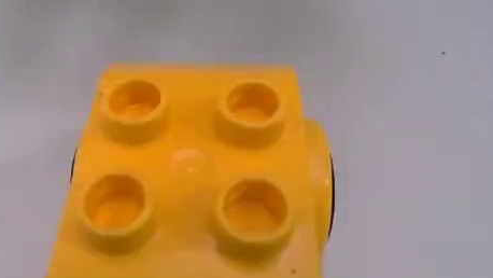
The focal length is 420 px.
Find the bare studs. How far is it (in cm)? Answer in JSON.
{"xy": [254, 211], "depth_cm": 7.0}
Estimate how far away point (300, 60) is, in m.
0.151
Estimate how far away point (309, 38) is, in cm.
15.8
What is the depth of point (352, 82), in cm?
14.5
